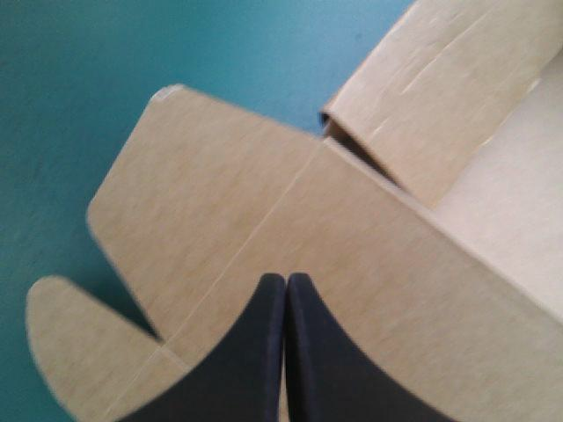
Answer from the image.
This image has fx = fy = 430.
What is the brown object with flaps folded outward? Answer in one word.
box
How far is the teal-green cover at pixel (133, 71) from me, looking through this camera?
34.7 cm
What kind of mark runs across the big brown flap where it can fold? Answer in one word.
crease
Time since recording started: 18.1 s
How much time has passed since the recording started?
18.1 s
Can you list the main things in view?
open box, tabletop, gripper tip
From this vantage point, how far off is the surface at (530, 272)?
30.7 cm
